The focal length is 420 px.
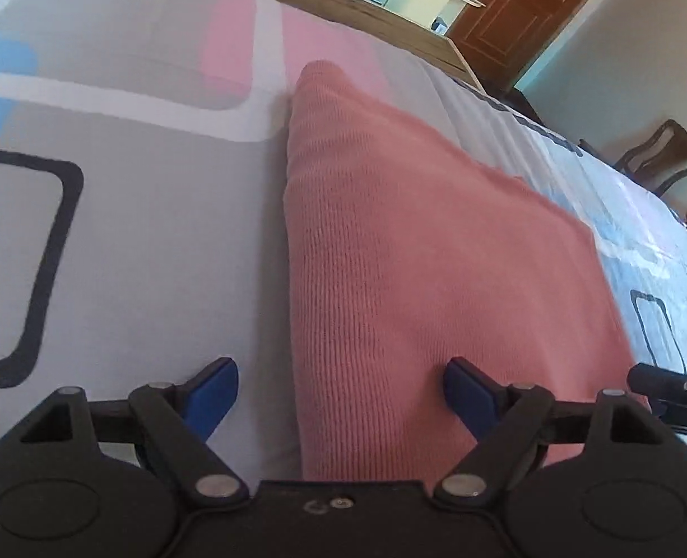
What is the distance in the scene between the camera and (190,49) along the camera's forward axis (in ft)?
0.59

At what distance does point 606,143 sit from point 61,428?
2.95m

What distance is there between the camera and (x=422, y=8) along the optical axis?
197.6cm

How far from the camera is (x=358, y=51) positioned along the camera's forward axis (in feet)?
0.89

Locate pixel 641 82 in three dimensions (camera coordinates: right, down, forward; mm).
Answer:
(1936, -1256, 1948)

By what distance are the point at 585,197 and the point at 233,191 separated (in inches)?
12.75

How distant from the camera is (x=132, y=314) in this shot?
0.347 feet

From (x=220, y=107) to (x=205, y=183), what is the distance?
47mm

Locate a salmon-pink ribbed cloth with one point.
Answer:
(408, 245)

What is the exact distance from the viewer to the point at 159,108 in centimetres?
15.0

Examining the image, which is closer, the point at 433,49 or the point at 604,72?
the point at 433,49

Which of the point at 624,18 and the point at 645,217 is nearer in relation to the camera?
the point at 645,217

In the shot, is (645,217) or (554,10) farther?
(554,10)

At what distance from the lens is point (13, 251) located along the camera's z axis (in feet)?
0.31

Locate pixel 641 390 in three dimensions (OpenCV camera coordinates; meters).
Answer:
(0.175, 0.067, 0.193)

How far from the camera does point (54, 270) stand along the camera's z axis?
0.10 m

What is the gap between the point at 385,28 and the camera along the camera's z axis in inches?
54.38

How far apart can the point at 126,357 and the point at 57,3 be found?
0.707 feet
